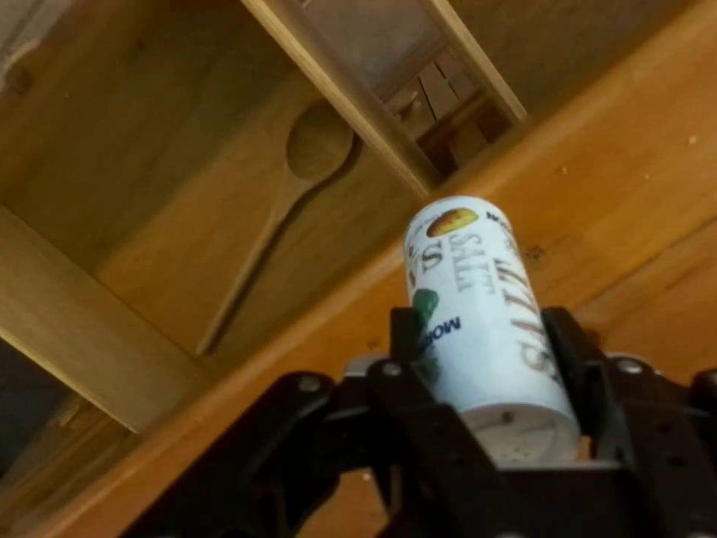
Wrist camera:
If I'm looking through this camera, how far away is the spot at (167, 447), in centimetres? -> 33.8 centimetres
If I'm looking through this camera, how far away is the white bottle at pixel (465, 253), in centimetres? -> 17.7 centimetres
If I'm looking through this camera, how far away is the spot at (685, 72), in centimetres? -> 22.0 centimetres
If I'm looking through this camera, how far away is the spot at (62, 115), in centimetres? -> 47.7 centimetres
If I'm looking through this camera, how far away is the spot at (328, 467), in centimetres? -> 11.9 centimetres
